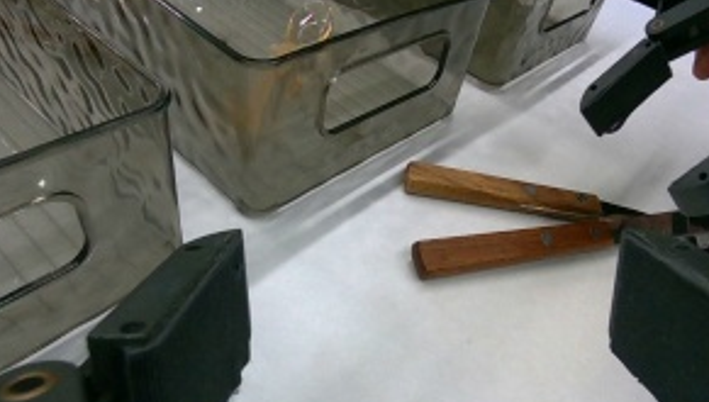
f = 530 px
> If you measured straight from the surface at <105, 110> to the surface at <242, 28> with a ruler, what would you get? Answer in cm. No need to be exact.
17 cm
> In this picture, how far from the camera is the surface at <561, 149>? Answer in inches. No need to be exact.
12 in
